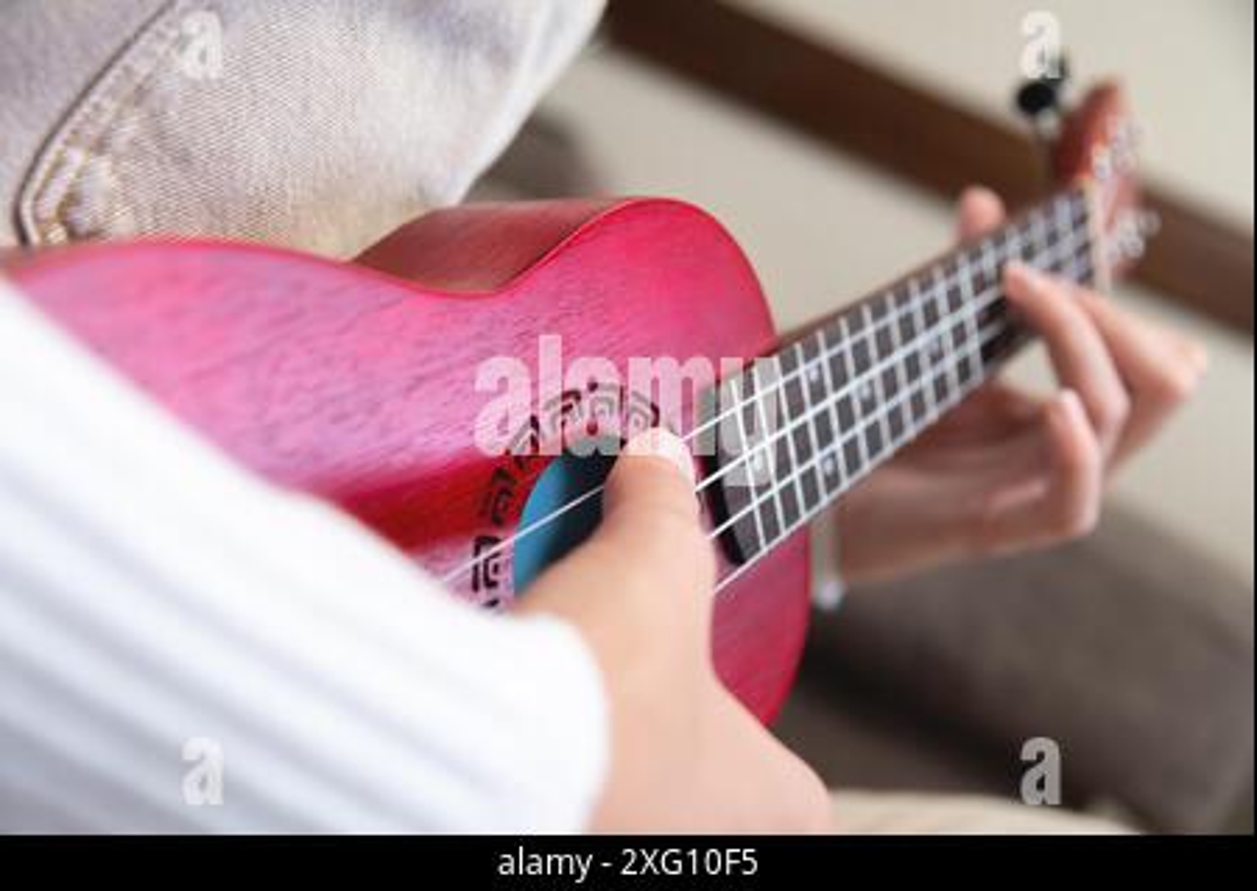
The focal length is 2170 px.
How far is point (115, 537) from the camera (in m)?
0.520
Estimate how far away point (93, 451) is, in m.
0.521
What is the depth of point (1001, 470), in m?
1.033
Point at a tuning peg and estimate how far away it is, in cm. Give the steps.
Location: (1043, 93)
Edge pixels: (1029, 118), (1065, 60)
Size in the image = √((1065 - 1029)² + (118 - 60)²) = 68 px
Real size ≈ 3.3 cm
Distance = focal length · real size / size in the image = 2170 · 3.3 / 68 = 105.3 cm
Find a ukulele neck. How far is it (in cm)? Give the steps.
Location: (875, 375)
Edge pixels: (716, 506), (1088, 205)
Size in the image = √((1088 - 716)² + (506 - 205)²) = 479 px
Real size ≈ 18.5 cm
Distance = focal length · real size / size in the image = 2170 · 18.5 / 479 = 83.8 cm
